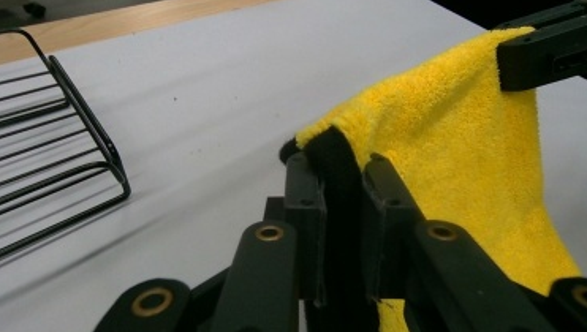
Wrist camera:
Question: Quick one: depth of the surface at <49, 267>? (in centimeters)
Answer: 18.7

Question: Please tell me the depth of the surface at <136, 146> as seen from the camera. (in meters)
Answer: 0.250

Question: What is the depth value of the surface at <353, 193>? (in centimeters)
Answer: 9.1

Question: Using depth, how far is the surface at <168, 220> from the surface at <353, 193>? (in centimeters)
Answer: 15.6

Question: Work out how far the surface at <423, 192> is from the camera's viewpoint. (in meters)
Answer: 0.136

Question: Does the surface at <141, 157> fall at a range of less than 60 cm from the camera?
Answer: Yes.

